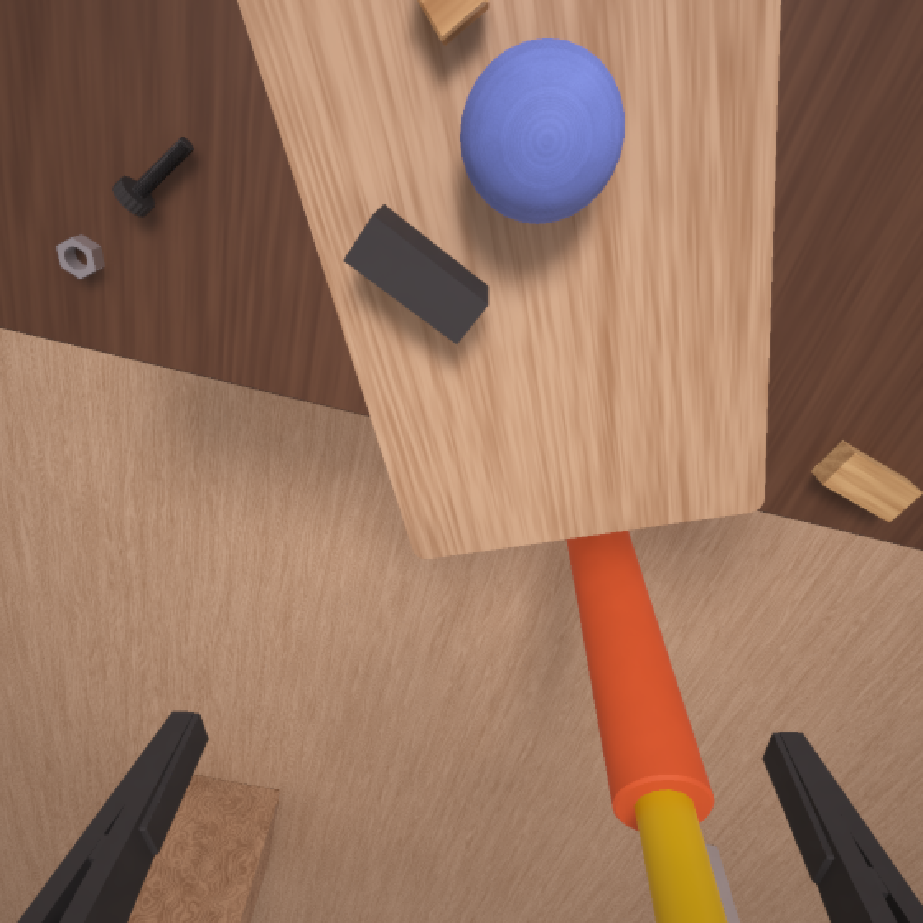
how far up or down should you move the gripper, in its own frame, to line up on the nut? Tell me briefly. About 2.4 cm up.
how far till the fingertips are even with the block at (419,274)
Tell me briefly. About 23.7 cm.
aligned with the ball within 5 cm? (yes/no) No
